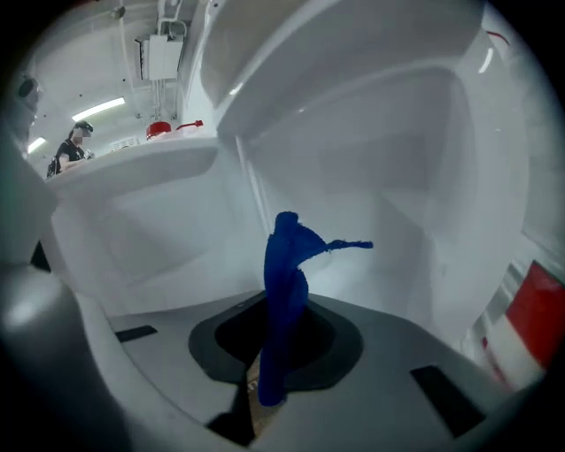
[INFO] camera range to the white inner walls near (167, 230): 13 centimeters
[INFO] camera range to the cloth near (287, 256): 9 centimeters
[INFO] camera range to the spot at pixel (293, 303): 8 centimeters
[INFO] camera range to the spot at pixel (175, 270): 14 centimeters
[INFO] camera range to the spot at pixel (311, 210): 27 centimeters
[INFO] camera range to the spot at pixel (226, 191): 17 centimeters
